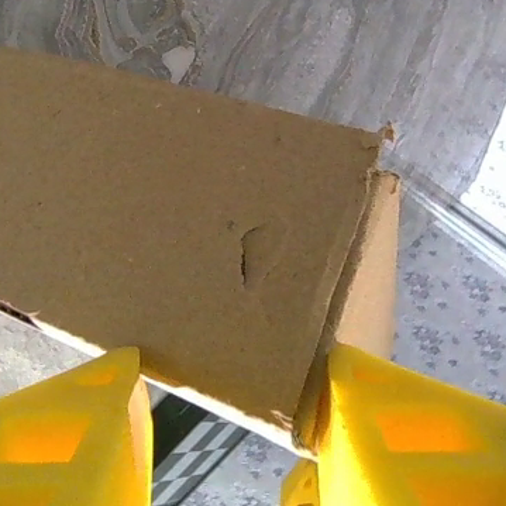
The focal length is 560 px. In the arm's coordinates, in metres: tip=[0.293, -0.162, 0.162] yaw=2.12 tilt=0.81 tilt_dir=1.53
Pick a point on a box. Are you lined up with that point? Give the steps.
Box: pixel (72, 185)
Going straight down, the gripper lands at: (227, 379)
Gap right in the image ≈ 0.000 m
Gap up in the image ≈ 0.007 m
Image right, in the arm's axes = (cos(yaw), sin(yaw)) = (cos(2.12), sin(2.12)) = (-0.522, 0.853)
Image up, in the arm's axes = (-sin(yaw), cos(yaw)) = (-0.853, -0.522)
Move = gap right × image right + gap up × image up = 0.000 × (-0.522, 0.853) + 0.007 × (-0.853, -0.522) = (-0.006, -0.004) m
Goal = tip + move = (0.293, -0.162) + (-0.006, -0.004) = (0.287, -0.166) m
Length of the move = √((-0.006)² + (-0.004)²) = 0.007 m
Lined up (within 0.02 m)? 0.007 < 0.02, so yes
